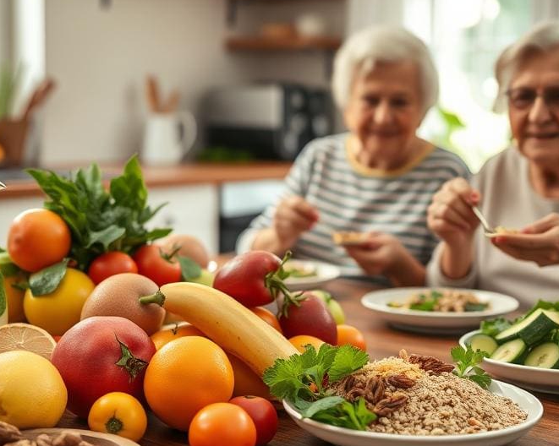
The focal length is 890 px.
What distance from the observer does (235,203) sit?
3684mm

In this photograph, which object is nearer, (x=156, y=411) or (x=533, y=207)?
(x=156, y=411)

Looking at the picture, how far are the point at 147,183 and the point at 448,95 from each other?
158 centimetres

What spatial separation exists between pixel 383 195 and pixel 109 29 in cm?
198

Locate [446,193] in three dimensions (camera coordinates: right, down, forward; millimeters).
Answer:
(332, -58, 1778)

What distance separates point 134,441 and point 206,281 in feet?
1.33

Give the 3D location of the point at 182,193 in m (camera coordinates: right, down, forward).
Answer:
(-0.37, -0.12, 3.43)

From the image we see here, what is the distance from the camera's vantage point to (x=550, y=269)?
6.14 feet

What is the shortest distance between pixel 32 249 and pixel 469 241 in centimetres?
98

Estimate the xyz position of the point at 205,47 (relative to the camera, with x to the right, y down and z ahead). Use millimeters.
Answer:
(-363, -857, 4343)

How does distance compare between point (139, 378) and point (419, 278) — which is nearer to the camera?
point (139, 378)

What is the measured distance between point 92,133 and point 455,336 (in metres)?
2.69

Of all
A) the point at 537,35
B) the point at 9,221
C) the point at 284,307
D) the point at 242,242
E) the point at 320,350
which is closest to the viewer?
the point at 320,350

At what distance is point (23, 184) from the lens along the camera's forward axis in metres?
2.99

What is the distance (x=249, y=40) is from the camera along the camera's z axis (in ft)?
14.1

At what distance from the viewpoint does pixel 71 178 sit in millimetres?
1363

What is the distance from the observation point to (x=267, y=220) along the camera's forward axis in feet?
7.66

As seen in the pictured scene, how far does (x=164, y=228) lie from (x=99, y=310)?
13.1 inches

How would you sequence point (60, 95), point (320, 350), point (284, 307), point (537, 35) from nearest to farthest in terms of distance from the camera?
point (320, 350) < point (284, 307) < point (537, 35) < point (60, 95)

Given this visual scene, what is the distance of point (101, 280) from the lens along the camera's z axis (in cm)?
125

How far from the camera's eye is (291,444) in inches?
38.7

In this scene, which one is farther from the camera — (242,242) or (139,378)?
(242,242)

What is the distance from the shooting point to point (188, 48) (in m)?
4.26
